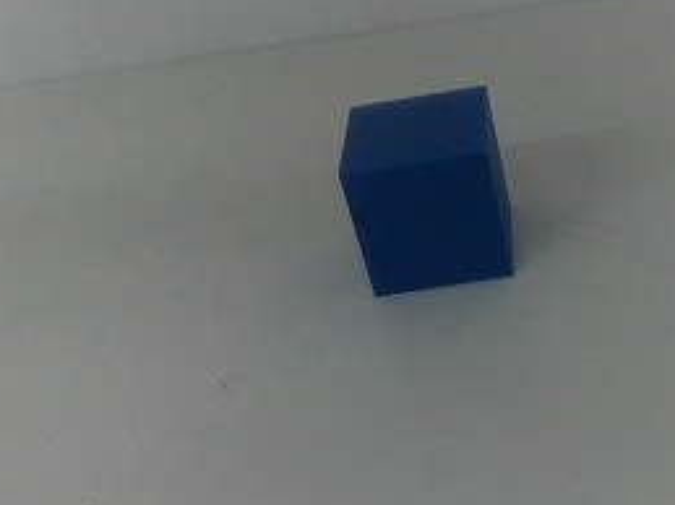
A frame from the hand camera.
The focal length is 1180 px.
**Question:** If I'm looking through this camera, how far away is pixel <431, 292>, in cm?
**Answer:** Its depth is about 42.2 cm.

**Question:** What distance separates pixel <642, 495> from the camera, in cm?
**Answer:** 31.0 cm or so.

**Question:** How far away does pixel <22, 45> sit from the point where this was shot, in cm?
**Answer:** Roughly 69.0 cm.

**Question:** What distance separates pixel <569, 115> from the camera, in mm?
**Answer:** 514 mm, roughly.

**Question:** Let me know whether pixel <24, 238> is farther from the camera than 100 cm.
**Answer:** No.

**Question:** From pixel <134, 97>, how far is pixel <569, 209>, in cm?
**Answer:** I'd say 28.8 cm.

